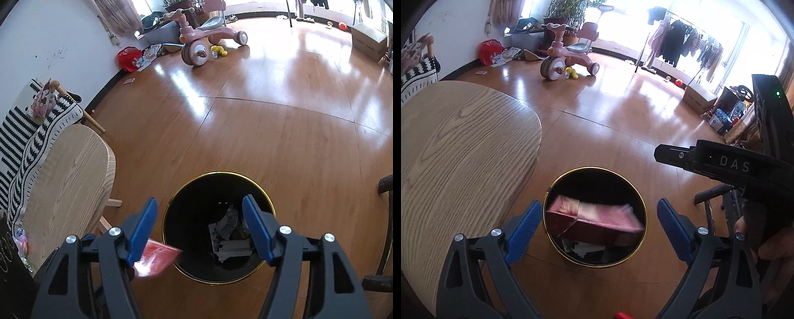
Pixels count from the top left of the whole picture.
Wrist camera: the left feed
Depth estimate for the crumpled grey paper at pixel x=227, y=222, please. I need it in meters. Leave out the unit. 0.464
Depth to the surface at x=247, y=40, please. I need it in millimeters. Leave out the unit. 1212
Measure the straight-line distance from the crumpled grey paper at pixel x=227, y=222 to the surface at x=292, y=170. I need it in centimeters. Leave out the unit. 31.3
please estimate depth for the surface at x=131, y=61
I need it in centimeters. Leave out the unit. 164.5
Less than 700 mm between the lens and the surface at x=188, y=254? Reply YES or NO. YES
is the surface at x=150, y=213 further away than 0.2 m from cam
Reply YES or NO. NO
